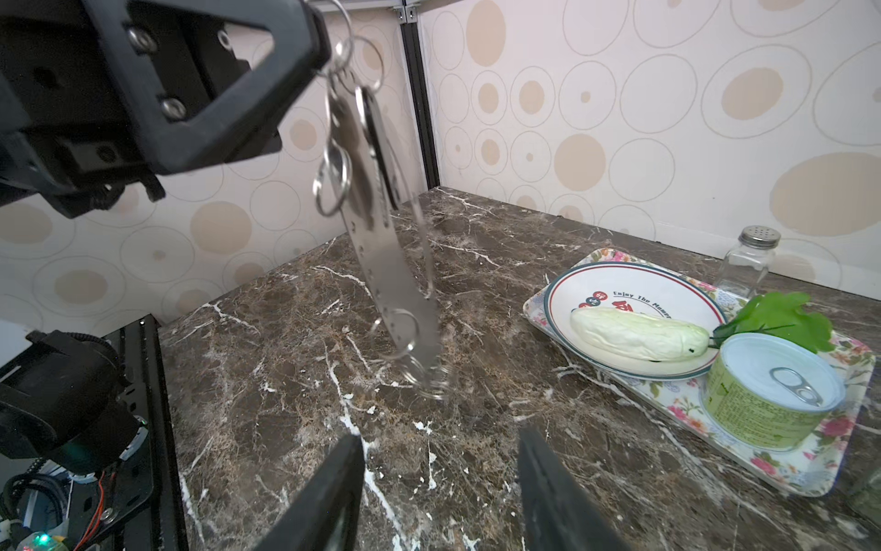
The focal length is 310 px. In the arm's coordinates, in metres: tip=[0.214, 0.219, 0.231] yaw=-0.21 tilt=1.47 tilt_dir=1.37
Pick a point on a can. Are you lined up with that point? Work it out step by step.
Can: at (747, 419)
Spot straight below the gripper: below the image
Gap right in the image ≈ 0.238 m
Gap up in the image ≈ 0.107 m
Image right, in the arm's axes = (cos(yaw), sin(yaw)) = (cos(-0.21), sin(-0.21)) = (0.978, -0.208)
Image up, in the arm's axes = (-sin(yaw), cos(yaw)) = (0.208, 0.978)
Move = gap right · image right + gap up · image up = 0.238 · (0.978, -0.208) + 0.107 · (0.208, 0.978) = (0.255, 0.055) m
Goal = tip + move = (0.214, 0.219) + (0.255, 0.055) = (0.469, 0.274) m
Length of the move = √(0.255² + 0.055²) = 0.261 m
Lined up (within 0.02 m)? 0.261 ≥ 0.02, so no
